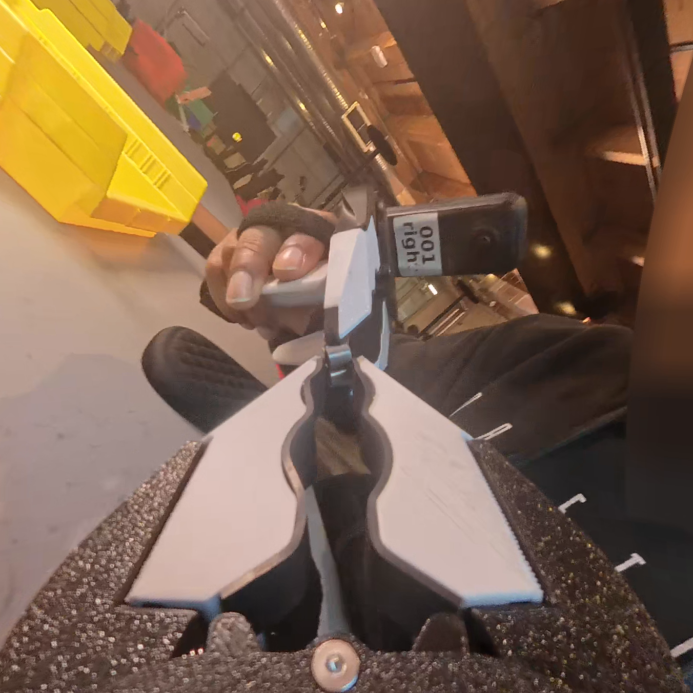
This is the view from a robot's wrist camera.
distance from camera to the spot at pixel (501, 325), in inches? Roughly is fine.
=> approx. 17 in
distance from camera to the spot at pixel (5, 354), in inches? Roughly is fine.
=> approx. 9 in
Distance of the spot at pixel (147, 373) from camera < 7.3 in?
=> no
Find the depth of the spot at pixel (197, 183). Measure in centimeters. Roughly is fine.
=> approx. 57 cm
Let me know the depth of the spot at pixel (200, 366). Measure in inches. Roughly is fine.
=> approx. 14 in
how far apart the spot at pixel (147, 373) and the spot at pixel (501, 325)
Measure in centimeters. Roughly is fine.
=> approx. 34 cm
